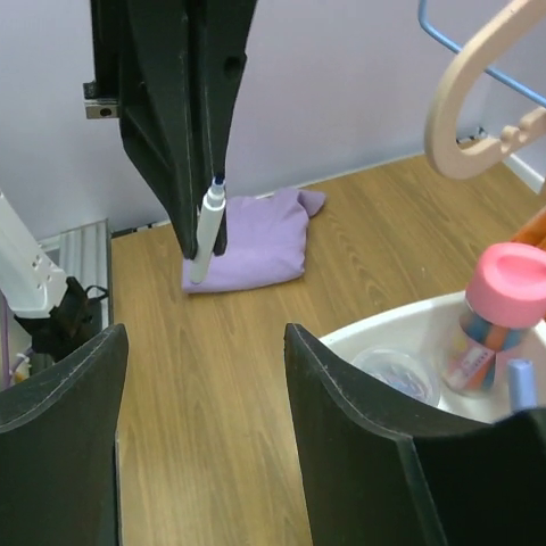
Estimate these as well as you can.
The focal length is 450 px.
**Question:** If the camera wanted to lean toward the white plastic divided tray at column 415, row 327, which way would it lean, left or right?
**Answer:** right

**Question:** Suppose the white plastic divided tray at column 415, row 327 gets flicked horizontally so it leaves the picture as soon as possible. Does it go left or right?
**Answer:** right

